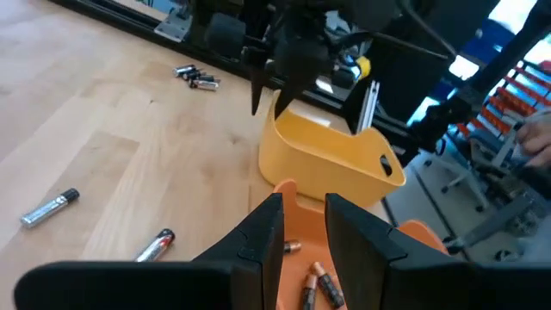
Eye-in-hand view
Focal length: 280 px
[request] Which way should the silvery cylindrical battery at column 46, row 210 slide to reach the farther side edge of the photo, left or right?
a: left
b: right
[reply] b
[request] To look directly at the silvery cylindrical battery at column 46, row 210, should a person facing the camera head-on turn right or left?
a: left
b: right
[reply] b
